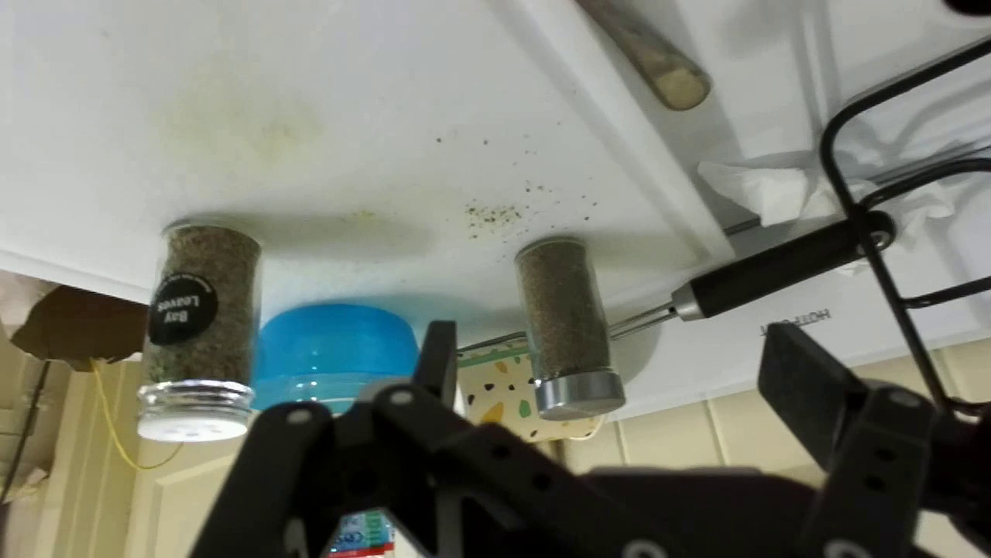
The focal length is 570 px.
Input: Exceeds 0.6 inches in width: the black tool handle at <824, 249>? Write 1 for yes and 0 for no.
Output: 1
Input: Compute the depth of the metal lid at <576, 396> in camera coordinates.
Output: Around 10.6 inches.
Input: Where along the depth axis is the black tool handle at <824, 249>, counting from the camera?
Output: The black tool handle at <824, 249> sits about 13.3 inches away.
Input: Please give distance of the metal lid at <576, 396> from the black tool handle at <824, 249>.
Output: roughly 7.3 inches
Input: How long do you think the metal lid at <576, 396> is?
Output: That's around 1.7 inches.
